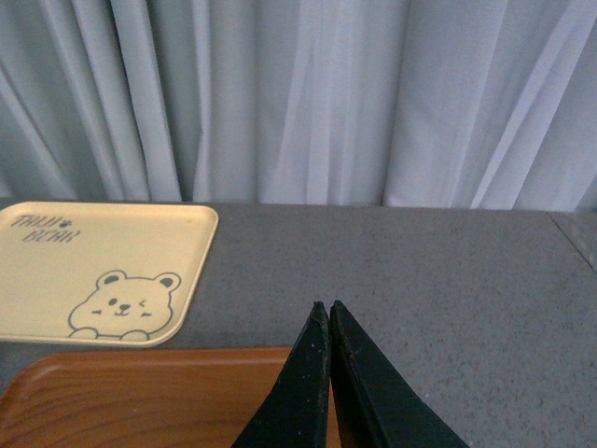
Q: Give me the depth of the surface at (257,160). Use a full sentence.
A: The distance between the camera and the surface at (257,160) comes out to 51.8 centimetres.
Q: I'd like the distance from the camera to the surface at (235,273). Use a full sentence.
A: The range from the camera to the surface at (235,273) is 43.2 centimetres.
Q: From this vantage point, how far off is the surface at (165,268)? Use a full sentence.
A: From where the picture was taken, the surface at (165,268) is about 43.9 centimetres away.
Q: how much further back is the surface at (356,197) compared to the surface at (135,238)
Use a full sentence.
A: The extra depth of the surface at (356,197) over the surface at (135,238) is 7.7 centimetres.
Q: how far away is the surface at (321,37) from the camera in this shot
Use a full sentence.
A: Looking through the camera, the surface at (321,37) is about 39.9 centimetres away.
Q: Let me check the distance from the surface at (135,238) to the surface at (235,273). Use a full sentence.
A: The surface at (235,273) lies at a distance from the surface at (135,238) of about 15.5 centimetres.
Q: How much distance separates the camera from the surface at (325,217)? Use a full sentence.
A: The surface at (325,217) appears at a camera distance of 52.3 centimetres.
